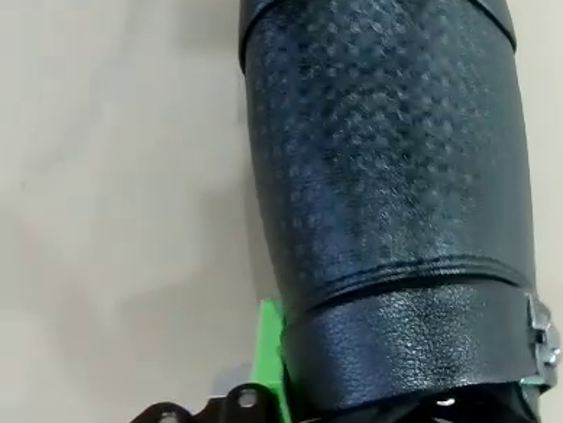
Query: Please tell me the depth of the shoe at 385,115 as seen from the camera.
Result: ~10.8 centimetres
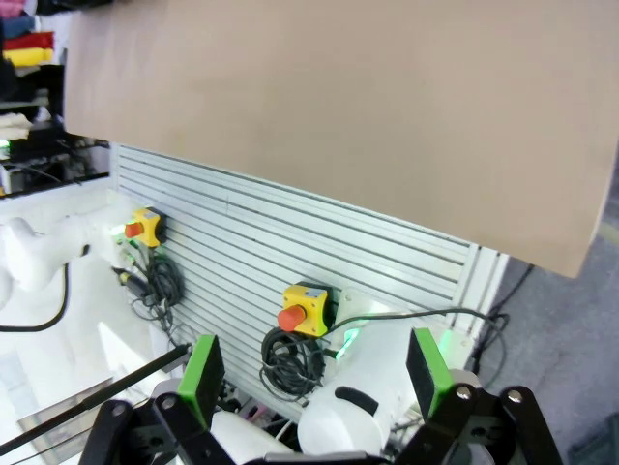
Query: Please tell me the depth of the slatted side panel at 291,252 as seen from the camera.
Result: ~66.3 centimetres
